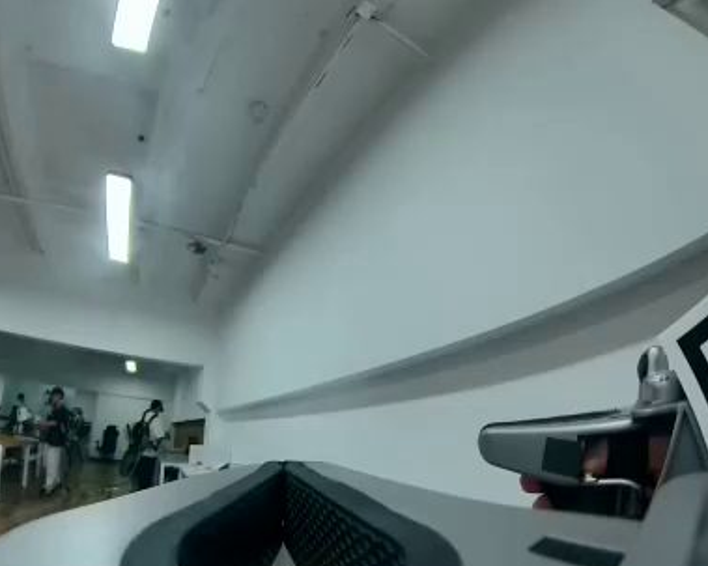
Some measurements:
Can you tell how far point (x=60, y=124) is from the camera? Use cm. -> 140.1cm from the camera.
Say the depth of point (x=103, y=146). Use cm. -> Maybe 172.6cm.
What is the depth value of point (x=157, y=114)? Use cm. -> 148.7cm or so.
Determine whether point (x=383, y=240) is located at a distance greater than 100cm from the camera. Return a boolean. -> True
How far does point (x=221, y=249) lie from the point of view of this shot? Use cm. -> 262.9cm, roughly.
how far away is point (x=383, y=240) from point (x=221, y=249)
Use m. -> Roughly 1.869m.
